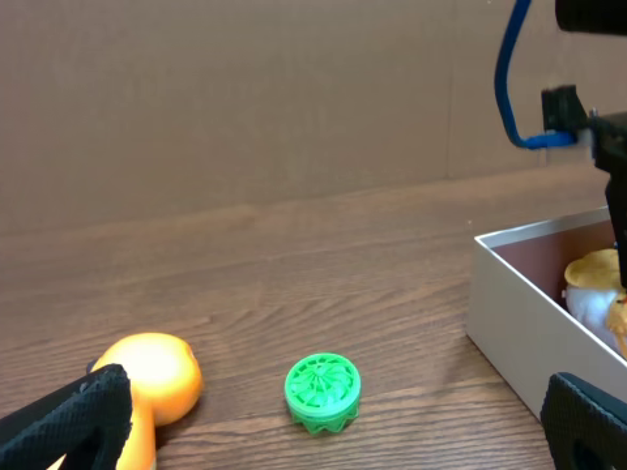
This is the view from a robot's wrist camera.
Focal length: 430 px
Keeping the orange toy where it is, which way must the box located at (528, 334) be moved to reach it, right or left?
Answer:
left
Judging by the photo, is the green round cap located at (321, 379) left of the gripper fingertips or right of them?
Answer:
left
